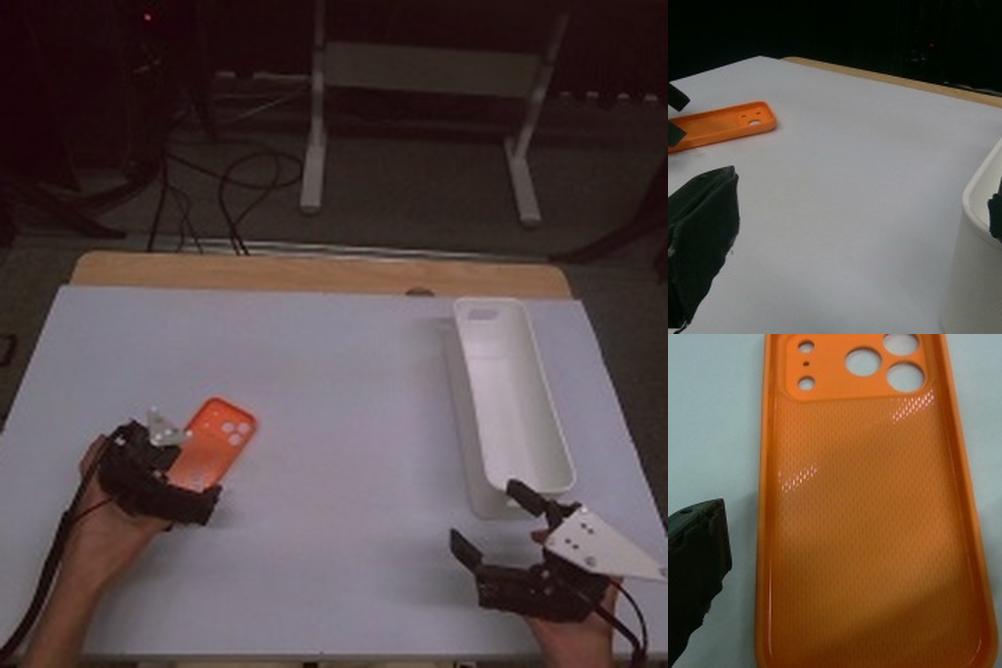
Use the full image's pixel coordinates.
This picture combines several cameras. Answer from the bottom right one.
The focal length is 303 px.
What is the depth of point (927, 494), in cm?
11.5
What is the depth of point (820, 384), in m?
0.129
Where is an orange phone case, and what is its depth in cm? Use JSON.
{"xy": [871, 507], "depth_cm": 11.3}
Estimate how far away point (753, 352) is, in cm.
14.1
